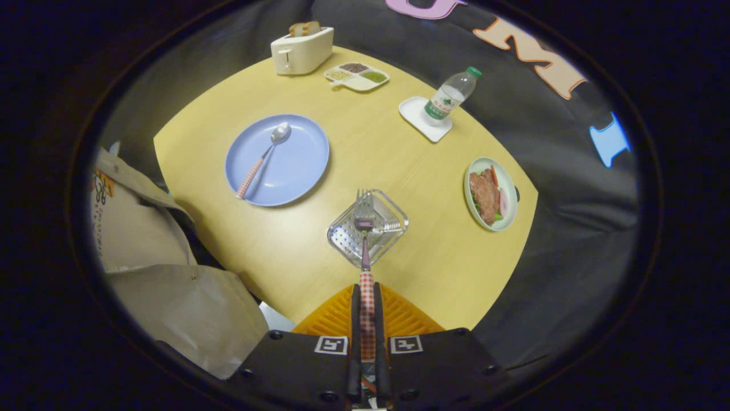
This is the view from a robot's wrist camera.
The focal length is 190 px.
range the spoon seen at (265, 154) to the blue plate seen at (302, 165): 0.082 meters
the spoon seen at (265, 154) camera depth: 0.304 meters
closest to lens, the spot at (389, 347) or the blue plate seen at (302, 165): the spot at (389, 347)
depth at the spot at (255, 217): 0.303 meters
